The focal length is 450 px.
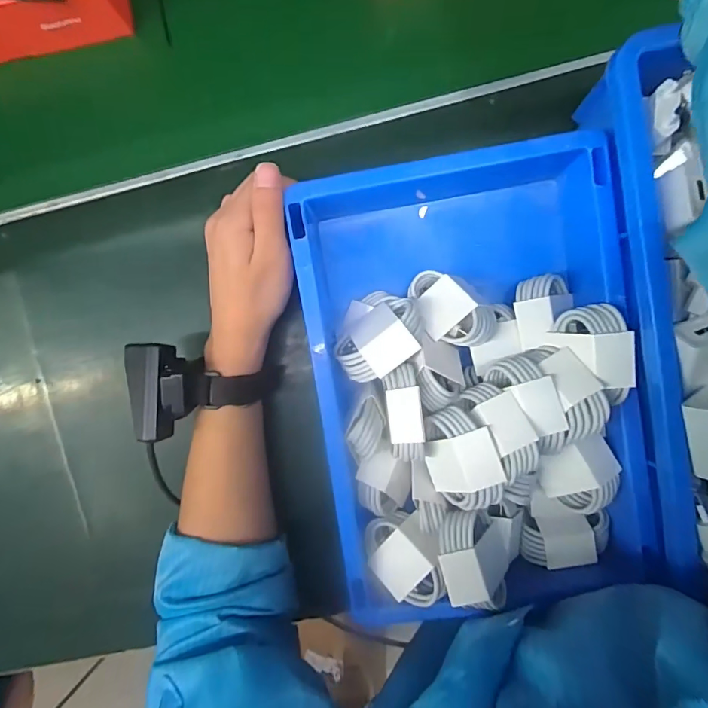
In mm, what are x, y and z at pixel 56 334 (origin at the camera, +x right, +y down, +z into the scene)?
(-251, -17, 381)

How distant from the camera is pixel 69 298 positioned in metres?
0.378

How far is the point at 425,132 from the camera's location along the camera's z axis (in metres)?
0.359

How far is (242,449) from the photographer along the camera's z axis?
1.105 feet

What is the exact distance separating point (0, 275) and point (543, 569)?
494 millimetres

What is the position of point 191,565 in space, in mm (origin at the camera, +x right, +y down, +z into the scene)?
(-113, 147, 315)

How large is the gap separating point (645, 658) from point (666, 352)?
159mm

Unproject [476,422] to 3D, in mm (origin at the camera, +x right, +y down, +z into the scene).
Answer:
(78, 43, 288)

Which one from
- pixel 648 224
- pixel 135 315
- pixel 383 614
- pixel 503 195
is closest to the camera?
pixel 648 224

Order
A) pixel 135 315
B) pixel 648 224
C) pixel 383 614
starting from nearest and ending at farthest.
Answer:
pixel 648 224, pixel 383 614, pixel 135 315

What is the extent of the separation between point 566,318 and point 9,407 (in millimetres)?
450

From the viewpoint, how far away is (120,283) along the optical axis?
0.379m

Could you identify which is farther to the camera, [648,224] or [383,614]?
[383,614]

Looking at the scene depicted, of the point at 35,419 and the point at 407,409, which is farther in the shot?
the point at 35,419

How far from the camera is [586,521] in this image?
0.327 m

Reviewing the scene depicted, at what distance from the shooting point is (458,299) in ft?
1.033

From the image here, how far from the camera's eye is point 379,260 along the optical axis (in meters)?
0.352

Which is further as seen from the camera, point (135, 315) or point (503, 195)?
point (135, 315)

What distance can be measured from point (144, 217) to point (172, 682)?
0.341 meters

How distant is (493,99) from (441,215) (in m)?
0.097

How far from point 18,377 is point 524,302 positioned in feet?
1.375

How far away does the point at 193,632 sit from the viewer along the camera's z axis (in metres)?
0.311

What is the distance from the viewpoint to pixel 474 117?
35.1 centimetres
